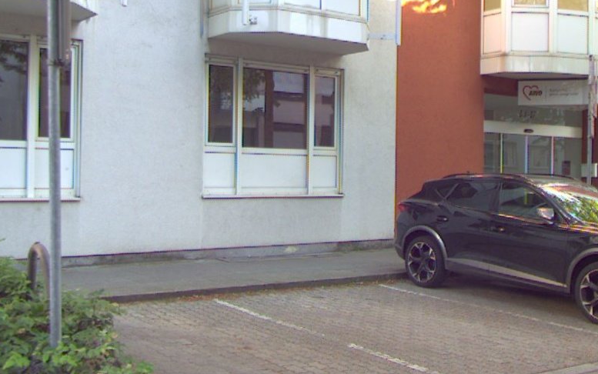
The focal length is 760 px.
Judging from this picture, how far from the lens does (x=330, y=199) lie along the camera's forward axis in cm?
1310

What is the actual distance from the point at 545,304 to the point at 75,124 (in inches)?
257

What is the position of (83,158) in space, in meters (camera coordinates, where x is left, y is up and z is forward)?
(2.99, 0.37, 10.47)

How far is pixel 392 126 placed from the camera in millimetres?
14220

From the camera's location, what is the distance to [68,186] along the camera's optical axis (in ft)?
34.2

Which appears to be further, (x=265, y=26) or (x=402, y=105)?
(x=402, y=105)

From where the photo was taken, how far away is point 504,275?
9260 mm

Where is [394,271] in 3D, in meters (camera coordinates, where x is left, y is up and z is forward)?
(-1.35, -1.15, 10.82)

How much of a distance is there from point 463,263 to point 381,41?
5.20 meters

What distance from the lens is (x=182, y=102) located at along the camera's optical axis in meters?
11.3

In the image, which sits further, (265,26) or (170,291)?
(265,26)

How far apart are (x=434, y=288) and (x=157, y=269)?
3.56 meters

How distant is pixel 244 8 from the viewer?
1059 centimetres

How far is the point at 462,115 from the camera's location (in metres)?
15.4

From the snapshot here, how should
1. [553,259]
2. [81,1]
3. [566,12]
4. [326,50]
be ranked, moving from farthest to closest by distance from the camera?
1. [566,12]
2. [326,50]
3. [81,1]
4. [553,259]

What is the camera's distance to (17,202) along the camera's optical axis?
9.85 metres

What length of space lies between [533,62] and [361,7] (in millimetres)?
4818

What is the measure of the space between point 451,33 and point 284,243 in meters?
5.68

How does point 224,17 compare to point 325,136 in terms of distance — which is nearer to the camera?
point 224,17

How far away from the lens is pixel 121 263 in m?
10.3

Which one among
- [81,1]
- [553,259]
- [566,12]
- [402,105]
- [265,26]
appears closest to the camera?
[553,259]

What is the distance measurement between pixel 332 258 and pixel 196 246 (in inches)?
81.4

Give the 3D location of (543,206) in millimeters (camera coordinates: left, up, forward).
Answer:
(-2809, -215, 8777)
